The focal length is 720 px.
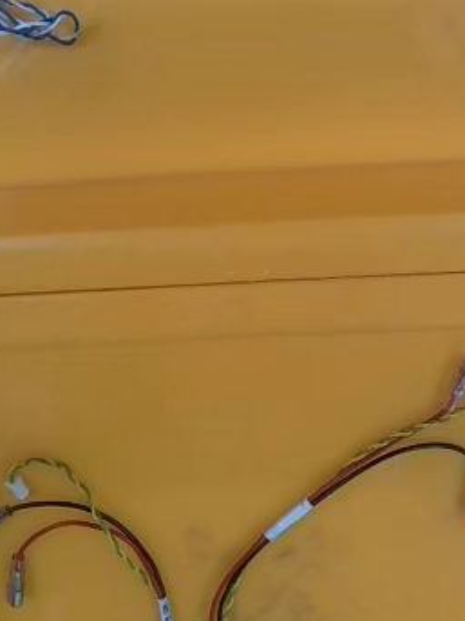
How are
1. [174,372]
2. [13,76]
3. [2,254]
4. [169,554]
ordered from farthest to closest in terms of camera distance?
[169,554]
[174,372]
[13,76]
[2,254]

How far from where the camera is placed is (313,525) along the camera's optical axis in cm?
27.7

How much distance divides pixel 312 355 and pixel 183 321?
0.082 metres

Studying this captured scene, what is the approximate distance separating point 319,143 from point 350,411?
0.318 feet

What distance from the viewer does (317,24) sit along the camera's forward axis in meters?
0.222

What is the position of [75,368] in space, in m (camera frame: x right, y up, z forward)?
(-0.057, -0.021, 0.258)

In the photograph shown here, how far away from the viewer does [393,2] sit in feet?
0.721

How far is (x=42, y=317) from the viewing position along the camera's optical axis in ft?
0.612

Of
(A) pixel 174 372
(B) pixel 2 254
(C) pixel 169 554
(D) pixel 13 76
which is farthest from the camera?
(C) pixel 169 554

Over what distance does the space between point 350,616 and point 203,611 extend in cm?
6.1

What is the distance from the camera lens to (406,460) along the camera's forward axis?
268mm

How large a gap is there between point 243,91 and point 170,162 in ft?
0.105

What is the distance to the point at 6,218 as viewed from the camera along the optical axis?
0.203 m

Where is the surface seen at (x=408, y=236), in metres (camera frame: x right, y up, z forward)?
(0.043, 0.018, 0.178)

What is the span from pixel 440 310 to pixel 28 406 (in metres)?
0.156

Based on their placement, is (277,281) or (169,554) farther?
(169,554)

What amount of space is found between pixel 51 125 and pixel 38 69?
0.68 inches

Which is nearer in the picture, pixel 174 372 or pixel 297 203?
pixel 297 203

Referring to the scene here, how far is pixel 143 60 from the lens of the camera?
8.89 inches

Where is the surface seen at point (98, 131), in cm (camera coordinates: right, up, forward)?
(-4.3, 5.8, 23.3)

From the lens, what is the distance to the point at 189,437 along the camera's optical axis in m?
0.266

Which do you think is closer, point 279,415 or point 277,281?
point 277,281

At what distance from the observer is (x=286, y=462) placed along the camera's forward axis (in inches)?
10.58
